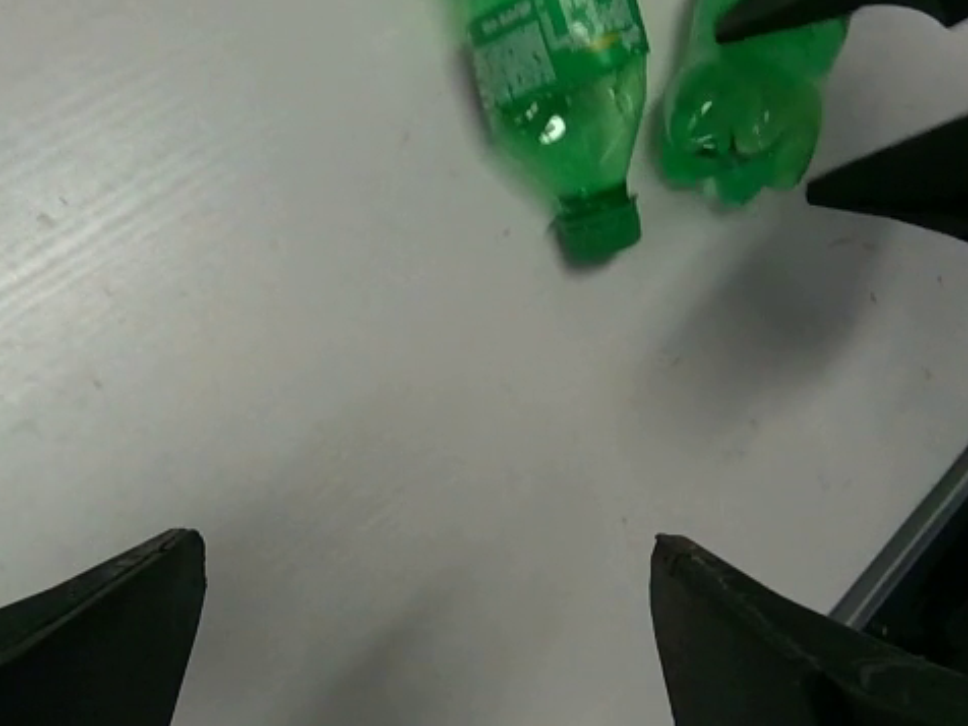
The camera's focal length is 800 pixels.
What's the distance between the gripper's fingertips and the green bottle at x=741, y=106? Tell me briefly.
Roughly 24.1 centimetres.
